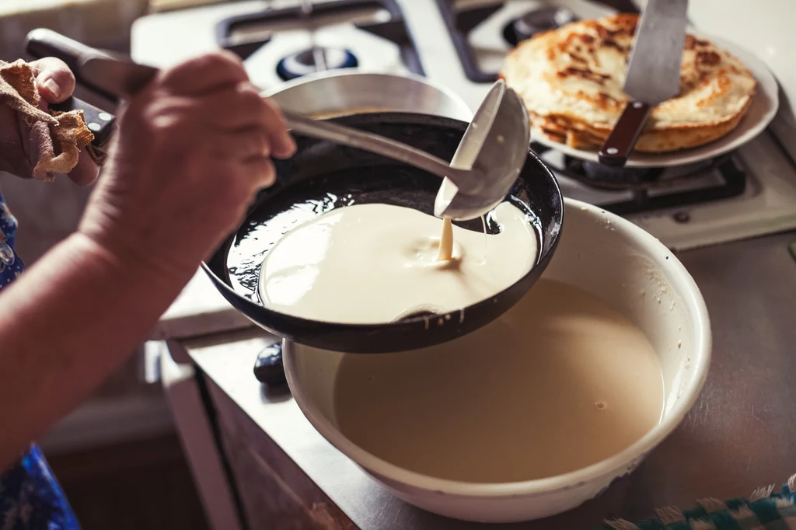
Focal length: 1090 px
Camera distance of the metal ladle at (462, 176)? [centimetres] Approx. 68.6 centimeters
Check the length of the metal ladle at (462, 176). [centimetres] Approx. 32.3 centimeters
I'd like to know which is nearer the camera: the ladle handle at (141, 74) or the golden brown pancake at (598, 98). The ladle handle
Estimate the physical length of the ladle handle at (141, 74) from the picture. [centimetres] Approx. 26.2 centimeters
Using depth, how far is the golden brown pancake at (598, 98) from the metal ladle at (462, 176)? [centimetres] Approx. 27.7 centimeters
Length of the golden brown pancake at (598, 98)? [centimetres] Approx. 21.5 centimeters
